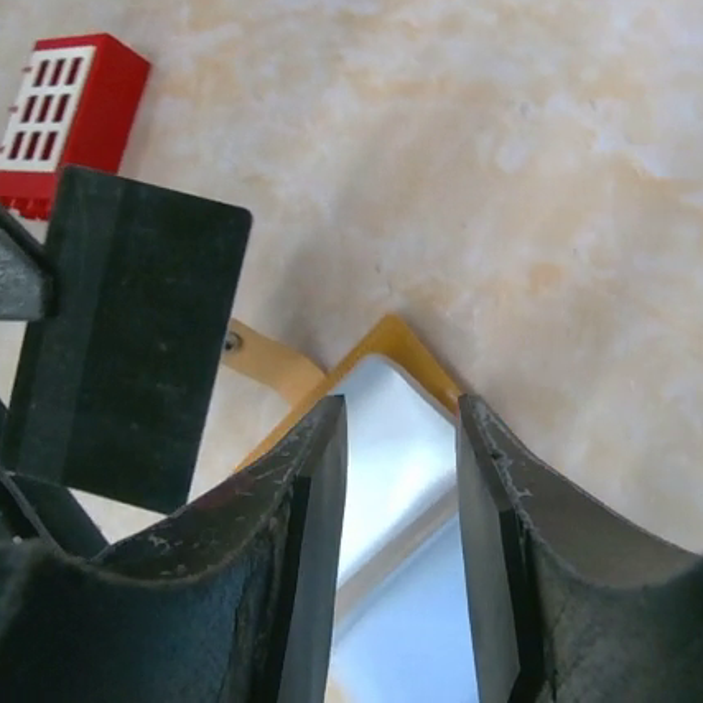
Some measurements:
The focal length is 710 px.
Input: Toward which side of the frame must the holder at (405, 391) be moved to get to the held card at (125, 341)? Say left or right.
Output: Left
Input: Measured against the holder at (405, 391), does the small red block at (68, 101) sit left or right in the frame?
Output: Left
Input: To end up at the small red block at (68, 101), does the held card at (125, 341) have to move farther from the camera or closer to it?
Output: Farther
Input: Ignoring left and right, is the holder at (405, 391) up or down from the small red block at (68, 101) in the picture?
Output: Down
